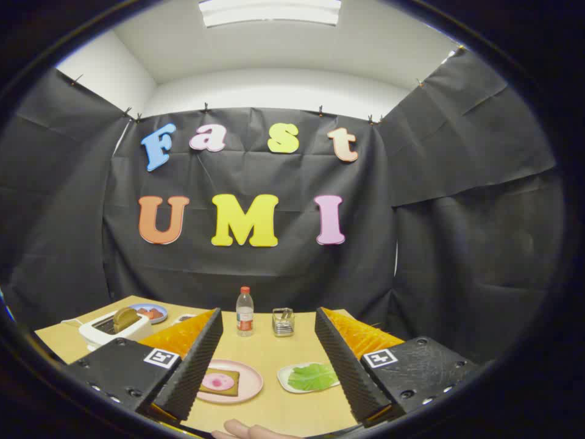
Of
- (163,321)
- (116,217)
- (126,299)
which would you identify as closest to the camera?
(163,321)

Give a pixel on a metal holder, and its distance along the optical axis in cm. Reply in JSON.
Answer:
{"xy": [283, 322], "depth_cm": 63.1}

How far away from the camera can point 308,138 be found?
117.1cm

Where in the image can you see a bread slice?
[233,390]

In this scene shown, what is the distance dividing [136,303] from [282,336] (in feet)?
2.47

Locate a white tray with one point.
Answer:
(285,379)

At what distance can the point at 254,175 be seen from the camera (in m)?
1.08

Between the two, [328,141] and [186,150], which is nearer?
[186,150]

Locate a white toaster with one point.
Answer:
(114, 329)

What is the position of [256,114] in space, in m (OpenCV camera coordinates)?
(-0.225, -0.822, 1.137)

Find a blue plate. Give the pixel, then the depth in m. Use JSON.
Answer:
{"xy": [152, 313], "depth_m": 0.585}

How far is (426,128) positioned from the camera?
0.78 metres

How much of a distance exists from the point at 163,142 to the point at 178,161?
0.778ft

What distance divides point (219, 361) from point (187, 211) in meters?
0.89

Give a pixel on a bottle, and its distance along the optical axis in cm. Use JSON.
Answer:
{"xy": [244, 311], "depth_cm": 59.6}

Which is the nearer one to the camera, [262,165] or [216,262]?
[216,262]

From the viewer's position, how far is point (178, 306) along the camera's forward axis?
2.511 ft

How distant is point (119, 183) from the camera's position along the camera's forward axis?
2.855 feet

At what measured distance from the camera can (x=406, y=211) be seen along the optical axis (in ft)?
3.33

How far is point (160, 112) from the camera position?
3.472ft

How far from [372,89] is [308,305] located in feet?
6.79

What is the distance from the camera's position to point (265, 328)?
677mm

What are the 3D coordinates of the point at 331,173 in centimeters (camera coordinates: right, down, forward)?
(23.8, -32.0, 115.1)
